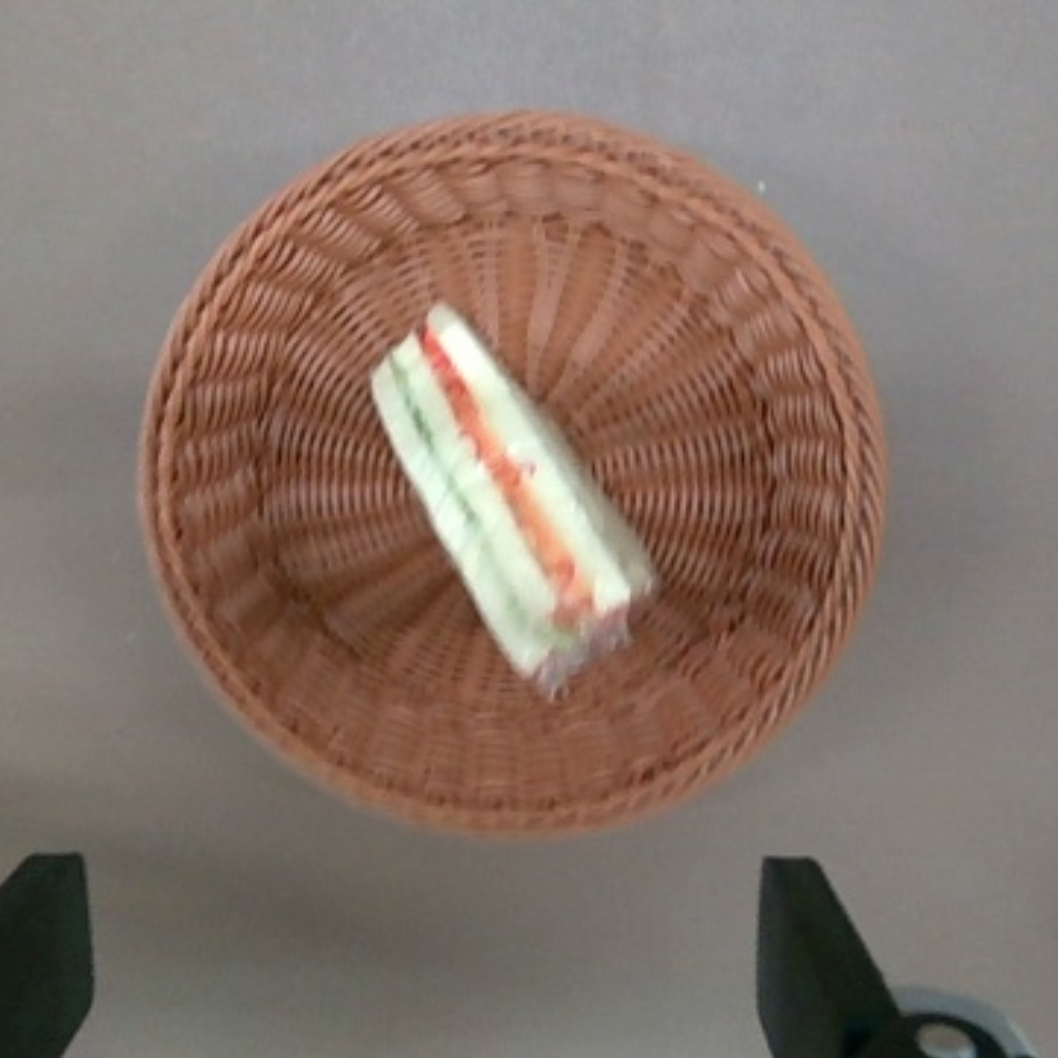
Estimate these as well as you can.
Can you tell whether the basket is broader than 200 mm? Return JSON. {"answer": true}
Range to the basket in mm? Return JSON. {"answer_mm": 464}
